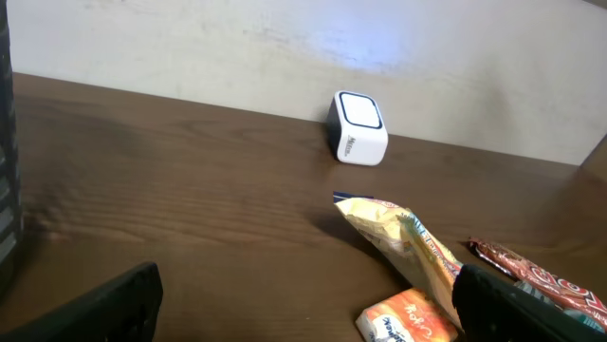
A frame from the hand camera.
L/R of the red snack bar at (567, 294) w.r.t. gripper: Right.
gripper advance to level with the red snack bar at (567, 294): 7.5 inches.
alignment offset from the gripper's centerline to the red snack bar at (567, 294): Right by 12.2 inches, down by 8.6 inches.
